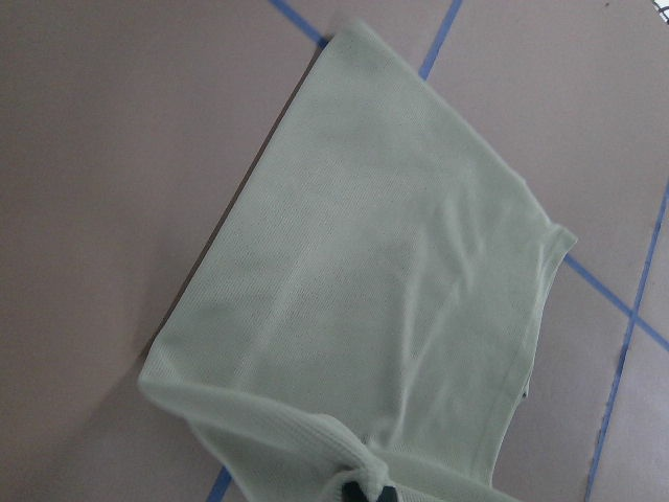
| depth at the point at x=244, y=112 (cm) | 35.4 |
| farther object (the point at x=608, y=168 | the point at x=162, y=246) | point at x=608, y=168 |
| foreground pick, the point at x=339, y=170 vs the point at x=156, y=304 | point at x=156, y=304 |
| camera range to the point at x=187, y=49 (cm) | 33.2 |
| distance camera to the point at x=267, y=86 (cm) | 36.3 |
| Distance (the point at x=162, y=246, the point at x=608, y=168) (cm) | 49.6 |
